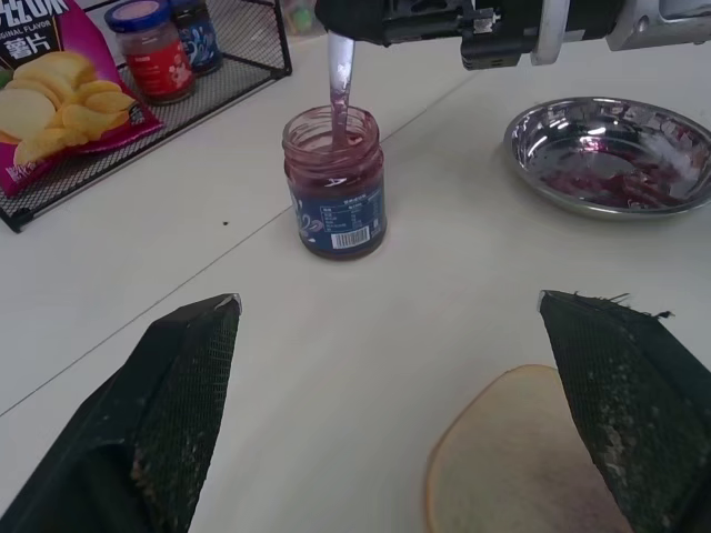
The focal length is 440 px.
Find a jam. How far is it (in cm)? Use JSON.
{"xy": [332, 167], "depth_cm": 23.0}
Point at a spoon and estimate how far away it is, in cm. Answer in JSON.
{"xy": [339, 78], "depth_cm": 24.0}
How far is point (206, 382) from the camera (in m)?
0.079
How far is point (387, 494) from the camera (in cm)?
18.8
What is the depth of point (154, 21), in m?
0.388
